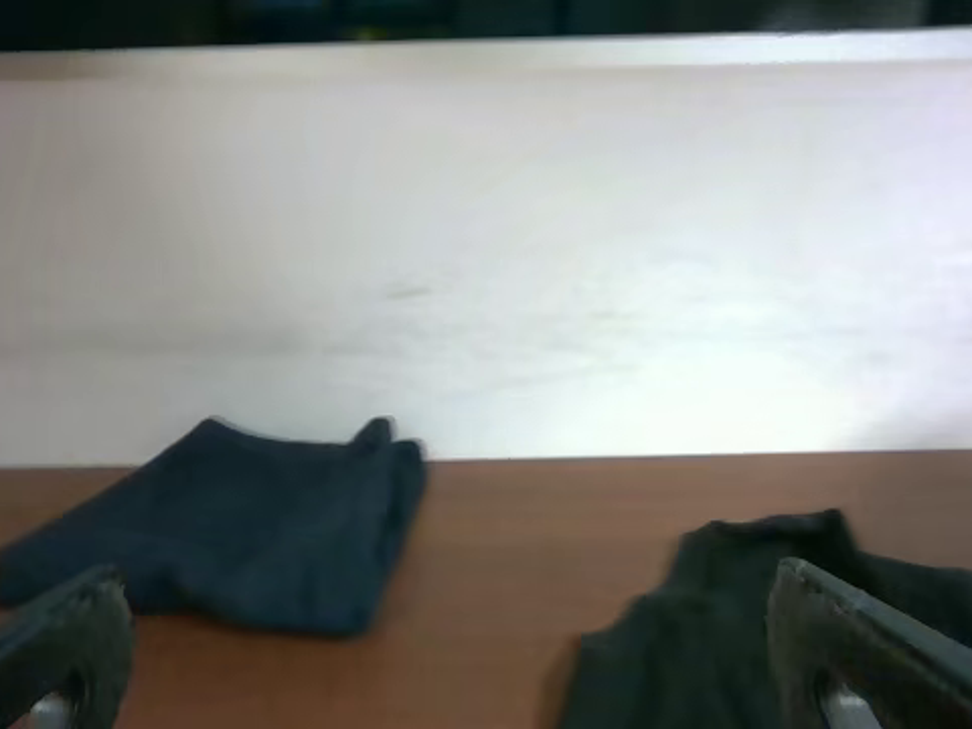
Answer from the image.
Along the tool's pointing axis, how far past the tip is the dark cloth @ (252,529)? About 312 mm, forward only.
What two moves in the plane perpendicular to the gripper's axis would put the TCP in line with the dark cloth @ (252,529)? The gripper should go 149 mm to the left and 251 mm down.
